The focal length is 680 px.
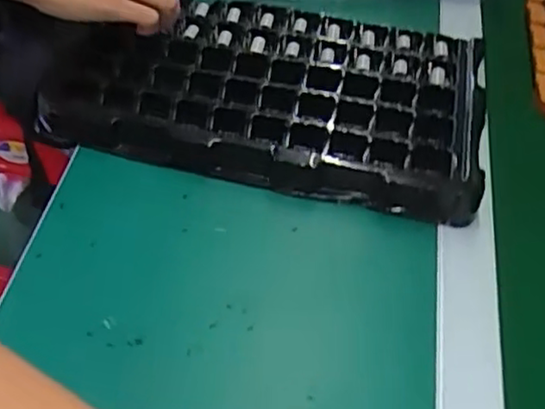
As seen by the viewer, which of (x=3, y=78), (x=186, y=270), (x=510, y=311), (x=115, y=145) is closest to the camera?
(x=186, y=270)

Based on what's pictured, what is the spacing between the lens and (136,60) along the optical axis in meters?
0.610

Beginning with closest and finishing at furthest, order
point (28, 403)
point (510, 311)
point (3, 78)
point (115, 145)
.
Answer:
point (28, 403) < point (115, 145) < point (510, 311) < point (3, 78)

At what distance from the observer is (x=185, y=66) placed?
23.06 inches

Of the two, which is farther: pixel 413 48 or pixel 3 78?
pixel 3 78

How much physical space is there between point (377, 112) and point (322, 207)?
9.7 centimetres

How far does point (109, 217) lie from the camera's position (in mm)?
512

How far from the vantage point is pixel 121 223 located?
511mm

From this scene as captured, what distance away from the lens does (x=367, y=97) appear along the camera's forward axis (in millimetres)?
575

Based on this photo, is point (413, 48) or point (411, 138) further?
point (413, 48)

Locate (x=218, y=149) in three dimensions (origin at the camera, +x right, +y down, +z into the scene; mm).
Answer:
(-42, -43, 530)

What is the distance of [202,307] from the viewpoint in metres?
0.469

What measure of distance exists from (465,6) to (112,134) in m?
0.395

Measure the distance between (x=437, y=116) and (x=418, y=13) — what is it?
18.0 centimetres

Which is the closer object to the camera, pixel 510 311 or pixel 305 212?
pixel 305 212

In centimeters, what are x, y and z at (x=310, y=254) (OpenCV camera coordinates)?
(2.8, 3.7, 51.1)

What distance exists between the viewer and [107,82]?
55.8 cm

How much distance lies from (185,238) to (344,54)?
0.766ft

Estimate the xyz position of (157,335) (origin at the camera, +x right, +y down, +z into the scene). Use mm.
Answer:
(-77, 87, 456)

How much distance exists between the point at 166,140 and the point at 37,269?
14.0 cm

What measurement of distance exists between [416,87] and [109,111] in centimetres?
26.4

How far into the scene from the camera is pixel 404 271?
1.661 feet

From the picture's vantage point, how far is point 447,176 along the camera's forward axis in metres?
0.523
